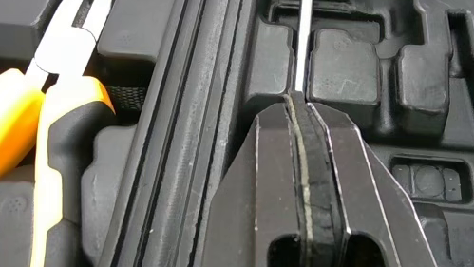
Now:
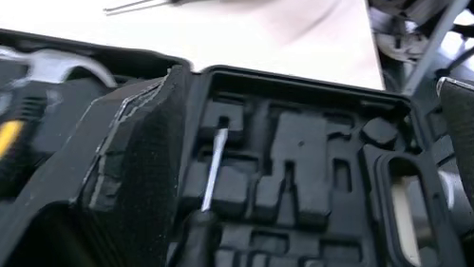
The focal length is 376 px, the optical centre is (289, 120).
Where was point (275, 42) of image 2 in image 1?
out of view
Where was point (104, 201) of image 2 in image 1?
on the gripper
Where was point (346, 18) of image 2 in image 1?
out of view
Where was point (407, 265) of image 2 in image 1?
out of view
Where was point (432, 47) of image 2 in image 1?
out of view
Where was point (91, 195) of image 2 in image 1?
on the gripper
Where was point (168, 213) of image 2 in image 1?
on the gripper
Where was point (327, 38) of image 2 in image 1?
out of view
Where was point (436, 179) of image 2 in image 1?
out of view
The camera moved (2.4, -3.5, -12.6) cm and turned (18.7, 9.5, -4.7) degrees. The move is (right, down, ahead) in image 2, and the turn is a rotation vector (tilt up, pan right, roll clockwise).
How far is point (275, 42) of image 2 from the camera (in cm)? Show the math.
Same point in image 1: out of view, so can't triangulate
Estimated depth ≈ 42.0 cm
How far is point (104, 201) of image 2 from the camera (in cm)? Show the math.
Same point in image 1: it moves with the camera, so can't triangulate
Estimated depth ≈ 5.5 cm
